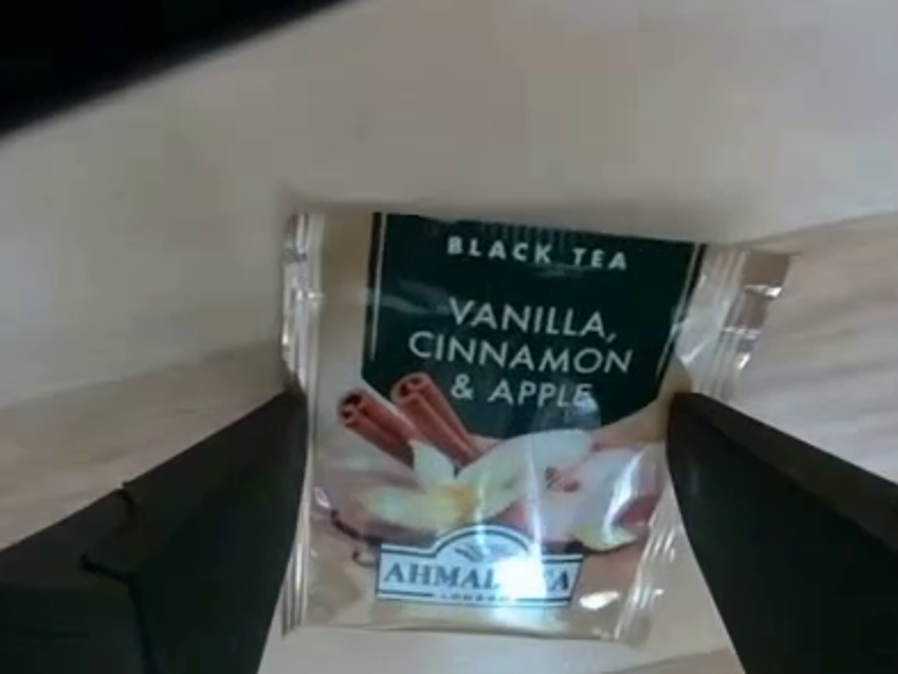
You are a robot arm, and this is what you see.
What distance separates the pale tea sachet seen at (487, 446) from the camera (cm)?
10.9 centimeters.
